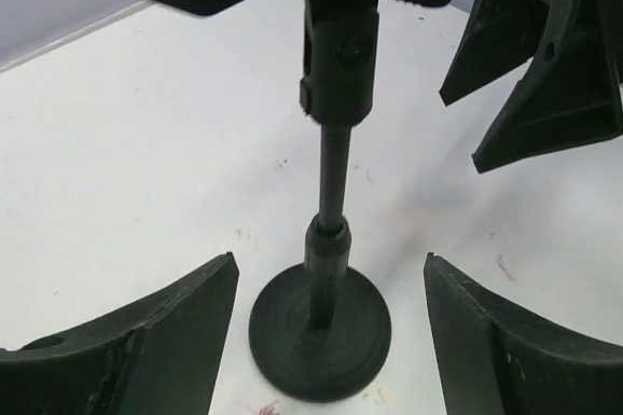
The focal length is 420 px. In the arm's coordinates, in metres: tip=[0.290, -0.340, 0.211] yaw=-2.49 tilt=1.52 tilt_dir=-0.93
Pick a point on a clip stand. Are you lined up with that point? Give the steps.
Clip stand: at (319, 321)
Spot straight below the gripper: (316, 397)
Gap right in the picture ≈ -0.001 m
Gap up in the picture ≈ 0.047 m
Picture right, in the arm's axes = (cos(yaw), sin(yaw)) = (cos(-2.49), sin(-2.49)) = (-0.795, -0.606)
Picture up, in the arm's axes = (-sin(yaw), cos(yaw)) = (0.606, -0.795)
Move = gap right × picture right + gap up × picture up = -0.001 × (-0.795, -0.606) + 0.047 × (0.606, -0.795) = (0.029, -0.037) m
Target = tip + move = (0.290, -0.340) + (0.029, -0.037) = (0.319, -0.377) m
Length of the move = √(0.029² + (-0.037)²) = 0.047 m
Lined up (within 0.02 m)? 0.047 ≥ 0.02, so no
